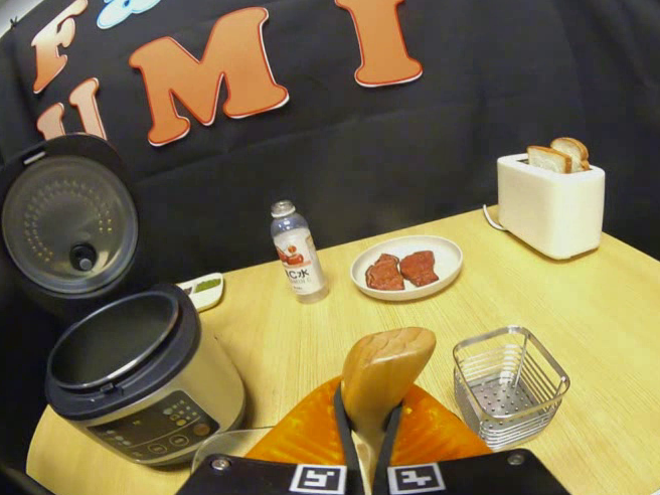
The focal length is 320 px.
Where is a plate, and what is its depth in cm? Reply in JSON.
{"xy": [397, 245], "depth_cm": 66.2}
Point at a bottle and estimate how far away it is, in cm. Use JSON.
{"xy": [291, 233], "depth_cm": 51.0}
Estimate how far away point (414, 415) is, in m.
0.102
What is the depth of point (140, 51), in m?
0.520
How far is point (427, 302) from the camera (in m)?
0.479
